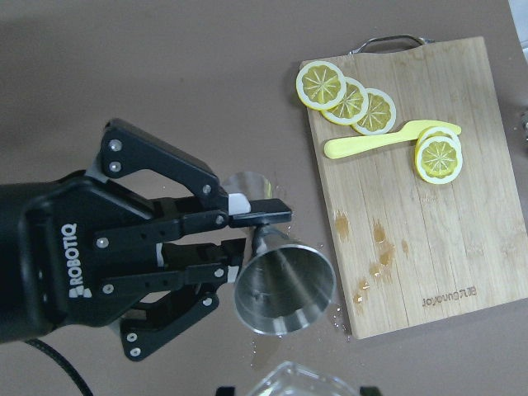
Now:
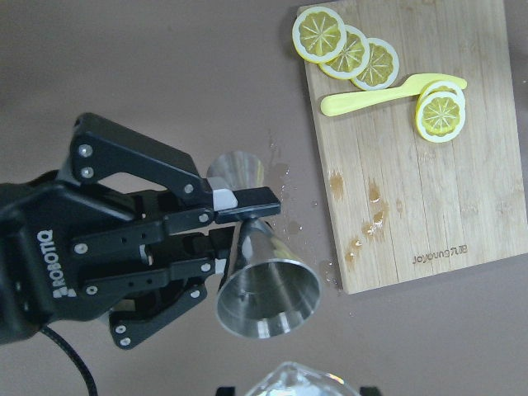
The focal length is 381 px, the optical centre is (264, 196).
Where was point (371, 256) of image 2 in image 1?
[380, 298]
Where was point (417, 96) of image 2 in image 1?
[415, 141]
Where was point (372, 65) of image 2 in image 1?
[371, 112]
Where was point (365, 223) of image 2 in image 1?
[371, 264]
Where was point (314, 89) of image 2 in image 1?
[317, 134]
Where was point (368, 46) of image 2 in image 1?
[366, 95]
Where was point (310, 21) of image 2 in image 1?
[312, 73]
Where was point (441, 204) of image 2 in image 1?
[446, 245]
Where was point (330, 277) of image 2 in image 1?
[338, 322]
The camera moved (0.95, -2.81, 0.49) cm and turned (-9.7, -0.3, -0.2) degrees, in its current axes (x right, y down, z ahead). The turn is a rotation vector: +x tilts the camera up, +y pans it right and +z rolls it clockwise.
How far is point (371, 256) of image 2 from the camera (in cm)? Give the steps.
In image 1: (380, 298)
Lens distortion: small
Corrected for the turn = (380, 298) rotated by (9.7, 0.3, 0.2) degrees = (378, 232)
Parallax in y = 232 − 256 = -24 px
Pixels from centre = 232 − 196 = 36 px
Depth = (focal length × move down − pixels from centre × move ahead) / parallax = (381 × (-2.81) − 36 × 0.49) / (-24) = (-1070.61 − 17.64) / (-24) = -1088.25 / (-24) = 45.3 cm
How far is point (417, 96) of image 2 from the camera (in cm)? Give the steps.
In image 1: (415, 141)
Lens distortion: small
Corrected for the turn = (415, 141) rotated by (9.7, 0.3, 0.2) degrees = (424, 73)
Parallax in y = 73 − 96 = -23 px
Pixels from centre = 73 − 196 = -123 px
Depth = (focal length × move down − pixels from centre × move ahead) / parallax = (381 × (-2.81) − (-123) × 0.49) / (-23) = (-1070.61 − (-60.27)) / (-23) = -1010.34 / (-23) = 43.9 cm
